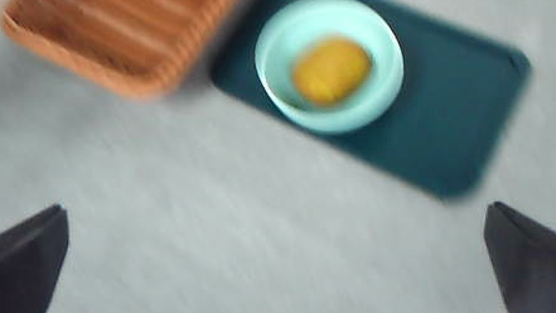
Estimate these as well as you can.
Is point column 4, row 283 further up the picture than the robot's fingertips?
No.
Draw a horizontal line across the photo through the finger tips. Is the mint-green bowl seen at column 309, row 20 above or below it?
Above.
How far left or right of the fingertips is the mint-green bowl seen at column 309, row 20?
Right by 3.0 centimeters.
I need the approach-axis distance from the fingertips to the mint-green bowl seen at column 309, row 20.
39.2 centimeters.
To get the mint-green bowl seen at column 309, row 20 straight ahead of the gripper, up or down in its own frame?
Down.
